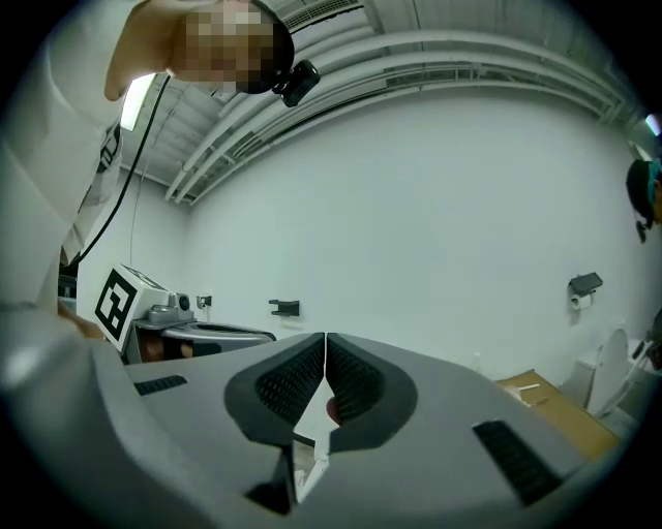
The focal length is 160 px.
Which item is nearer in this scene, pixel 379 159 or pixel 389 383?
pixel 389 383

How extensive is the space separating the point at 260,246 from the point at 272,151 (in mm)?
1003

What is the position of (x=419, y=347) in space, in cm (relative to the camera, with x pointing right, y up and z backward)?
(41.4, -40.4, -60.1)

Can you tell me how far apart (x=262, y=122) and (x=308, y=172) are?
67.7cm

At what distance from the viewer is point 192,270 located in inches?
65.76

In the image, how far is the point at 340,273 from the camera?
830mm

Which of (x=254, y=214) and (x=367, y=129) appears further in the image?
(x=254, y=214)

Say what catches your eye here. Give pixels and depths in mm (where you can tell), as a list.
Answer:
- ceiling light strip (140,100)
- paper holder (585,283)
- cardboard box (559,408)
- small black bracket (283,307): 916 mm
- white toilet (605,384)
- plain white wall (435,206): 673 mm

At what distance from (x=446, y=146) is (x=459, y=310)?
0.92 m

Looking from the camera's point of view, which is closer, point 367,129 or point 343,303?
point 343,303

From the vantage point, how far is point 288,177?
1.15 metres

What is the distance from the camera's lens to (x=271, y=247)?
3.547 ft

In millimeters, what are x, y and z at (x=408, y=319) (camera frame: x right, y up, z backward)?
(365, -279, -650)

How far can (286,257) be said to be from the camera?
1.01 metres

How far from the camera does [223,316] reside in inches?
48.14

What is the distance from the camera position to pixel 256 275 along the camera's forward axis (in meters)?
1.10

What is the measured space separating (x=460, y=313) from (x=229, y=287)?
1621mm

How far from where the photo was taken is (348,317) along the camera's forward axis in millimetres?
773
